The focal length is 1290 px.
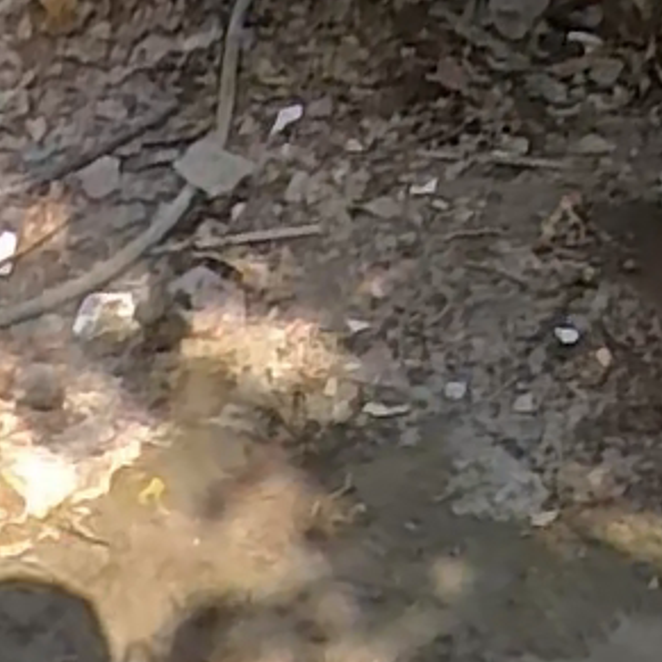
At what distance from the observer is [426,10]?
195.7cm

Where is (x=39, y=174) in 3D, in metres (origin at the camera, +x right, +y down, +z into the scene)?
(-0.413, -0.224, 1.848)

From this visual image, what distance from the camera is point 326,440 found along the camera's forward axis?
138.7 centimetres

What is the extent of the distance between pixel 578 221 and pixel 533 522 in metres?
0.439

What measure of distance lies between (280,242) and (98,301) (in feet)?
0.786

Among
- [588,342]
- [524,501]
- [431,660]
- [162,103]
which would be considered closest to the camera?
[431,660]

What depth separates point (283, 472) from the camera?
1369mm

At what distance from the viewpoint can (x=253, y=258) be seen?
1.637 meters

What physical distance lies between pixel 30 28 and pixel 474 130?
0.844 meters

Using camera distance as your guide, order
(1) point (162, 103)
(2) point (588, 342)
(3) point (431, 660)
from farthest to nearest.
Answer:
(1) point (162, 103), (2) point (588, 342), (3) point (431, 660)

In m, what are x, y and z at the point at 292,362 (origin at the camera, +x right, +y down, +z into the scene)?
(-0.044, 0.037, 1.500)

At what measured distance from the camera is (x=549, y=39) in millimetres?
1813

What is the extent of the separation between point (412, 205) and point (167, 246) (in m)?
0.323

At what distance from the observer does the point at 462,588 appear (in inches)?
48.41

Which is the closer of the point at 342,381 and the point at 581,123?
the point at 342,381

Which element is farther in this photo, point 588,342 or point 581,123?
point 581,123

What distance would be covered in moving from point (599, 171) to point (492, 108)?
7.76 inches

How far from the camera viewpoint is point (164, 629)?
125.3 cm

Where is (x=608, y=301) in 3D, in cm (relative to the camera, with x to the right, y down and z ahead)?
(32.2, -3.4, 147.7)

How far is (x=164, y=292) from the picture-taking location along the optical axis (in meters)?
1.631

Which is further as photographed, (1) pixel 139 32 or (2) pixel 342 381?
(1) pixel 139 32

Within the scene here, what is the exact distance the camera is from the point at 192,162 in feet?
5.899

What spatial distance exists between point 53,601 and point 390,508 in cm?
34.2
